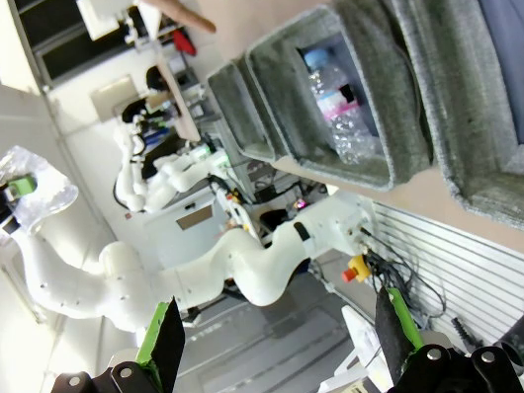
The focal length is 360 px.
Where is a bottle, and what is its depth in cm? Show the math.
Location: (353, 140)
Edge pixels: (322, 113), (355, 99)
Apparent size = √((355 − 322)² + (113 − 99)²) = 36 px
Real size ≈ 5.0 cm
Distance = focal length × real size / apparent size = 360 × 5.0 / 36 = 50.0 cm
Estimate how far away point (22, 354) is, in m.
1.87
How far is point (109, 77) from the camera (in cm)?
518.4
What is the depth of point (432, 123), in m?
0.27
